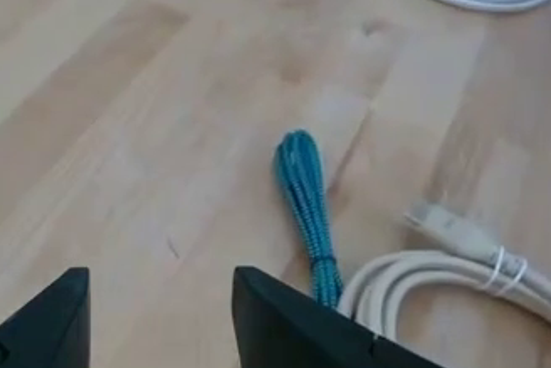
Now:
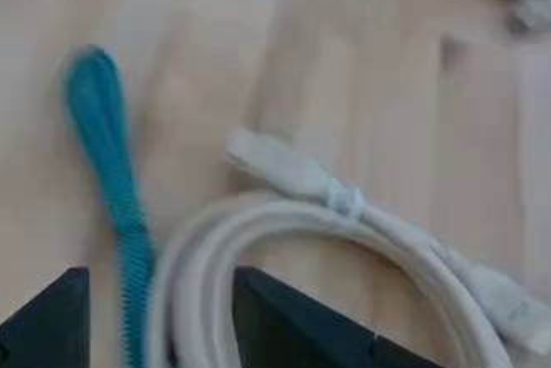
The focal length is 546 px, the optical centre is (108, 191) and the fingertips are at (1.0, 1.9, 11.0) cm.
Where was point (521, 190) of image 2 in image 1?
out of view
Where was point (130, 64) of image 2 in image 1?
[326, 148]
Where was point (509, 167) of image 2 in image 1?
out of view
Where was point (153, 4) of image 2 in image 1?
[348, 107]
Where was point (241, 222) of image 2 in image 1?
[409, 268]
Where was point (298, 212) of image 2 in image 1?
[463, 267]
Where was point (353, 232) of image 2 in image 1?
[516, 293]
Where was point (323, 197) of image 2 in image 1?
[489, 260]
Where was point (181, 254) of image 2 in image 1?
[359, 287]
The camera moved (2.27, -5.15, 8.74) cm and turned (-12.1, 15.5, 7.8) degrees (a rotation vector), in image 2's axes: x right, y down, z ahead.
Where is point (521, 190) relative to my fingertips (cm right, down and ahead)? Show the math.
Match in image 1: out of view, so can't triangulate
Depth ≈ 26.5 cm
Right of the camera ≈ 20.3 cm
Down from the camera ≈ 0.0 cm
From the fingertips = (right, down, depth) - fingertips = (20.3, 0.0, 26.5) - (1.0, 1.9, 11.0) = (19.3, -1.9, 15.5) cm
Between the fingers? no
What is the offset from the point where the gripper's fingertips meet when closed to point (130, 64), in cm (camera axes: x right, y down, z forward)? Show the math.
Match in image 1: (326, 148)
Lens distortion: small
With the camera's turn undone = (326, 148) rotated by (12.1, -15.5, -7.8) degrees = (158, 16)
Shift in y = 16 - 64 = -48 px
Pixels from centre = 16 - 191 = -175 px
Depth = (focal length * move down - pixels from centre * move ahead) / shift = (546 * (-5.15) - (-175) * 8.74) / (-48) = (-2811.9 - (-1529.5)) / (-48) = -1282.4 / (-48) = 26.7 cm
Right of the camera = (x - centre x) * depth / focal length = (130 - 108) * 26.7 / 546 = 1.1 cm
Down from the camera = (y - centre y) * depth / focal length = (64 - 191) * 26.7 / 546 = -6.2 cm
From the fingertips = (right, down, depth) - fingertips = (1.1, -6.2, 26.7) - (1.0, 1.9, 11.0) = (0.1, -8.1, 15.7) cm
Between the fingers? no
